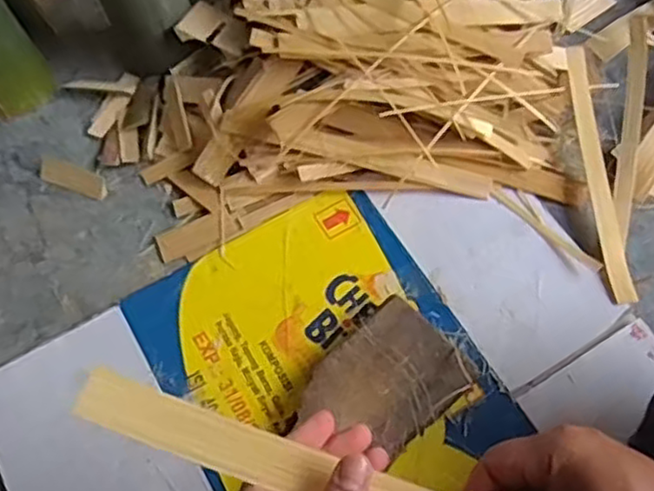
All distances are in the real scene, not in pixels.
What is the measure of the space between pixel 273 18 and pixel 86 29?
334 millimetres

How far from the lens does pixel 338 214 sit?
0.700m

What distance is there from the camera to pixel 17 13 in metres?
0.816

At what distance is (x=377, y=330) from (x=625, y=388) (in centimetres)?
22.3

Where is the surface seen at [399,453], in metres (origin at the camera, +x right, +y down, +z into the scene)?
(0.063, 0.174, 0.567)

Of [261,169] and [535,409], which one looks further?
[261,169]

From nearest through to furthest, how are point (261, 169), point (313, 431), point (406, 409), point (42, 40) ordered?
point (313, 431)
point (406, 409)
point (261, 169)
point (42, 40)

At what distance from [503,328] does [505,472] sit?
0.286 meters

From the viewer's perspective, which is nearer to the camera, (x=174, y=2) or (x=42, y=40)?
(x=174, y=2)

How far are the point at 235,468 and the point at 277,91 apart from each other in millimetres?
437

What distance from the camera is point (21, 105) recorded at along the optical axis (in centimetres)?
82.6

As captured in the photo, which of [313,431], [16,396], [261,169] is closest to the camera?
[313,431]

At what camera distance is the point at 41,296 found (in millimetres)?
713

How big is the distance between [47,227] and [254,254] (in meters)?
0.216

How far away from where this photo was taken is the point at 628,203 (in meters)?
0.654

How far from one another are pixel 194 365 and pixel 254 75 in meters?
0.291

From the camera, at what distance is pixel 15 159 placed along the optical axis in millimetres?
798

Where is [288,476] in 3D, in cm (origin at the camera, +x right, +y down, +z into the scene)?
(-1.8, 12.2, 36.3)

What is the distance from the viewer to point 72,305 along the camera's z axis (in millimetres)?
703

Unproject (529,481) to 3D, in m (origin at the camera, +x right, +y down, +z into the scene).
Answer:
(0.102, 0.119, 0.331)

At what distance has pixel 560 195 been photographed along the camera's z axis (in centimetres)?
67.3

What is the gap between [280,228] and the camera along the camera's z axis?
2.296ft

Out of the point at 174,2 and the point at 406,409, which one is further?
the point at 174,2
